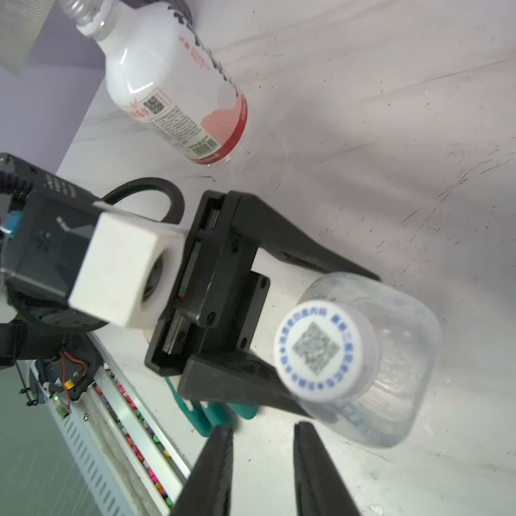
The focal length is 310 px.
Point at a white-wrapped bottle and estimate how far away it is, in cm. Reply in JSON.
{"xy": [171, 85], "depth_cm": 20.5}
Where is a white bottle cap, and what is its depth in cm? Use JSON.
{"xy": [325, 349], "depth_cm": 9.5}
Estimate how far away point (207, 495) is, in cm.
6.7
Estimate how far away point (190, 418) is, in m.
0.327
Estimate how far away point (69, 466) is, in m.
0.426
